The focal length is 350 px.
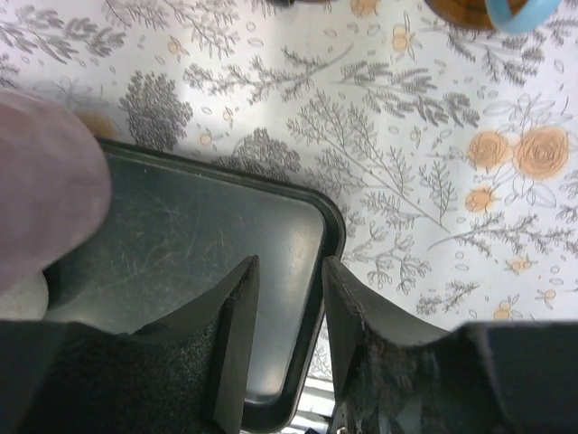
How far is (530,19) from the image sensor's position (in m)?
0.162

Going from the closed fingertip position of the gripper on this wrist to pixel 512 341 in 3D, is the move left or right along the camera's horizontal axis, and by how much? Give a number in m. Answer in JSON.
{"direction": "right", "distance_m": 0.021}

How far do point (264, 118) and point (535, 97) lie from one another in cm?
20.1

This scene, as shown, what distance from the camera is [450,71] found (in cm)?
25.6

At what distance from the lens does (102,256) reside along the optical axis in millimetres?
319

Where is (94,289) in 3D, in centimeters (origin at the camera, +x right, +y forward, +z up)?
(-18.6, 32.9, -6.4)

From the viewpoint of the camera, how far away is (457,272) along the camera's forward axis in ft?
0.973

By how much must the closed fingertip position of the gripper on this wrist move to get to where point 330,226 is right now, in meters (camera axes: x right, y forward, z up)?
(0.031, 0.139, 0.014)

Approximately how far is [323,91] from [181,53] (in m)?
0.113

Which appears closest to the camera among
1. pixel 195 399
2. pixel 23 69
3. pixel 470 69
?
pixel 195 399

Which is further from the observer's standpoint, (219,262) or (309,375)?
(309,375)

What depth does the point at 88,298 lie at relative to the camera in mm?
332

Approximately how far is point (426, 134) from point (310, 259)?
13.6cm

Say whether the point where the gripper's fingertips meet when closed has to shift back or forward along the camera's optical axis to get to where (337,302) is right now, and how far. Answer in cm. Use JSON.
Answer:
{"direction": "back", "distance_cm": 4.7}

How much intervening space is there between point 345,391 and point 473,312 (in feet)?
0.866

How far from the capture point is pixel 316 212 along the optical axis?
0.291 meters

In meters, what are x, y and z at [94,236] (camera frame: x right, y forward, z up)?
(-0.177, 0.314, -0.014)

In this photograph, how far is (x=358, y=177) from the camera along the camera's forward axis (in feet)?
0.926

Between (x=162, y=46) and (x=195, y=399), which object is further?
(x=162, y=46)

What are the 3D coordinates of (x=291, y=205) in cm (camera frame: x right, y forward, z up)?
(-0.1, 29.1, 1.3)

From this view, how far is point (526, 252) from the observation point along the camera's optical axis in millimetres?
287

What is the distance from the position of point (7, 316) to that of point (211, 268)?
0.159 meters

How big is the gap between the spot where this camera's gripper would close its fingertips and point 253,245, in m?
0.158

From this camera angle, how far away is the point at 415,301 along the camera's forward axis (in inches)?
12.07

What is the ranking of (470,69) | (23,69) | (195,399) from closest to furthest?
(195,399) < (470,69) < (23,69)

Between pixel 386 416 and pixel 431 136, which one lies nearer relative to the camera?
pixel 386 416

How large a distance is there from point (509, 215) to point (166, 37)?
0.302 m
